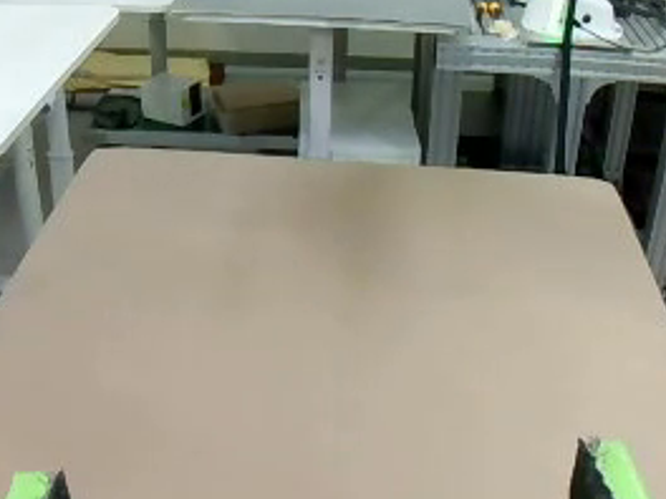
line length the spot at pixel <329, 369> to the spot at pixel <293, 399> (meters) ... 0.05
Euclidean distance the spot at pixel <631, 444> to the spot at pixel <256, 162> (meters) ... 0.54
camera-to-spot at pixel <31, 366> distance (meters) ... 0.70
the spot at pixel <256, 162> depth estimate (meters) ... 1.02
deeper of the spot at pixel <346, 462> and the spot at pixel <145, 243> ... spot at pixel <145, 243>
